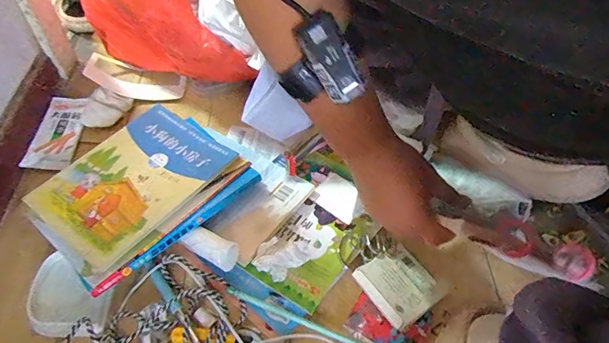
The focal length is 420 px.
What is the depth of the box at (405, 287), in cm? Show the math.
Opposite edges: (375, 256), (423, 314)
Physical size: about 9.0 cm
Apparent size = sqrt((423 - 375)^2 + (314 - 256)^2) = 75 px
Distance = focal length * physical size / apparent size = 420 * 9.0 / 75 = 50.4 cm
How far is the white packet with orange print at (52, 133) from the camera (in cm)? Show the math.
Opposite edges: (77, 98), (41, 169)
Physical size: about 12.0 cm
Apparent size = sqrt((77 - 41)^2 + (169 - 98)^2) = 80 px
Distance = focal length * physical size / apparent size = 420 * 12.0 / 80 = 63.0 cm
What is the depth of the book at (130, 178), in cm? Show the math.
Opposite edges: (52, 244), (190, 125)
Physical size: about 23.5 cm
Apparent size = sqrt((190 - 52)^2 + (244 - 125)^2) = 182 px
Distance = focal length * physical size / apparent size = 420 * 23.5 / 182 = 54.2 cm
